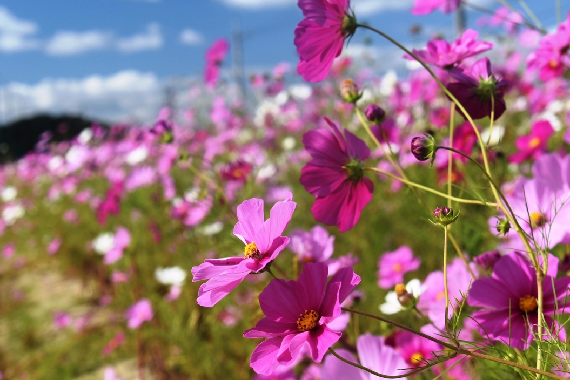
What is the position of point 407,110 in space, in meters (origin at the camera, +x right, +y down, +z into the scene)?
(0.54, -0.35, 2.02)

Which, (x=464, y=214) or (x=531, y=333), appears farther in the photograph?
(x=464, y=214)

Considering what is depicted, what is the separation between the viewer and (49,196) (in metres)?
3.04

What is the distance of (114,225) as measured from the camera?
2349 millimetres

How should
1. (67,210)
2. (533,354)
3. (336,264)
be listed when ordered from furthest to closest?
(67,210) > (336,264) > (533,354)

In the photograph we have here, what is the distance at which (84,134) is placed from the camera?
9.58 ft

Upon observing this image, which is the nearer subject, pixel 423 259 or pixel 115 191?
pixel 423 259

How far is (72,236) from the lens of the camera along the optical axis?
2656 millimetres

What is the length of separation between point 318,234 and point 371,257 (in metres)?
0.83

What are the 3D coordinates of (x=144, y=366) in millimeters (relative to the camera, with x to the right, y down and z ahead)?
(-430, 541, 1405)

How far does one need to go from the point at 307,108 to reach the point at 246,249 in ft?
9.59

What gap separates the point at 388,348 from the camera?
53cm

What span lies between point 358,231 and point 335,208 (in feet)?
3.52

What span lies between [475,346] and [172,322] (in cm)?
101

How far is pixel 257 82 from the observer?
2.72m

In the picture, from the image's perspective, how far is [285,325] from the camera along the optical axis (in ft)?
1.17

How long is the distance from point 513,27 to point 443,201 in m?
0.60

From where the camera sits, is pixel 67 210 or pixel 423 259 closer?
pixel 423 259

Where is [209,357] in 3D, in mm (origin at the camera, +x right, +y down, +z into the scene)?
(-189, 420, 1156)

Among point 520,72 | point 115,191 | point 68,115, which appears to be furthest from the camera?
point 68,115

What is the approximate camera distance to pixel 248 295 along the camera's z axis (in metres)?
1.35

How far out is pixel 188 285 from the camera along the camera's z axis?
1.44 metres

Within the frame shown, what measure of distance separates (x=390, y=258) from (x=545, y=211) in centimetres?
47
